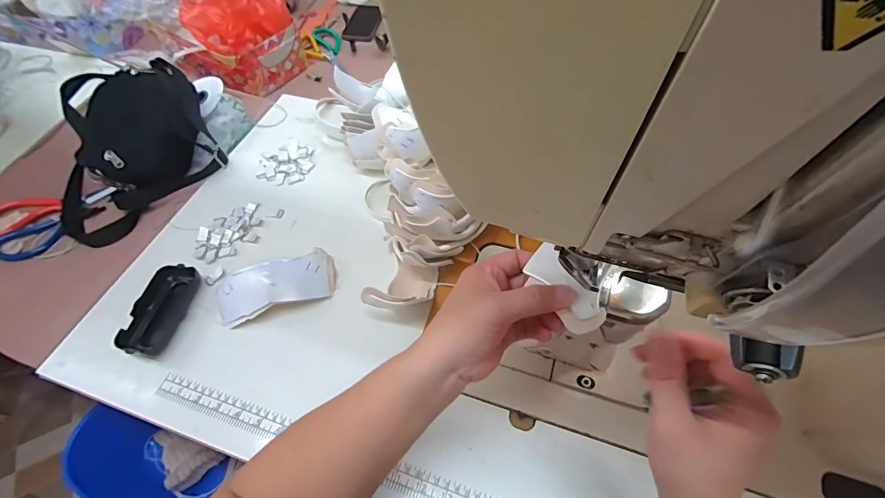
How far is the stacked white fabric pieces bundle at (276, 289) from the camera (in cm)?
49.6
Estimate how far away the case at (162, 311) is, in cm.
49.5
